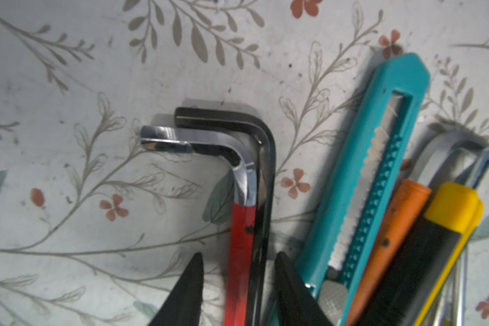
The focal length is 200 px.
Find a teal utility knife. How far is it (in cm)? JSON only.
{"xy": [354, 202], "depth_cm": 9.7}
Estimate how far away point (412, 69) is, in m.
0.09
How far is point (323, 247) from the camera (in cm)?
9.1
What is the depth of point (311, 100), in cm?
9.2
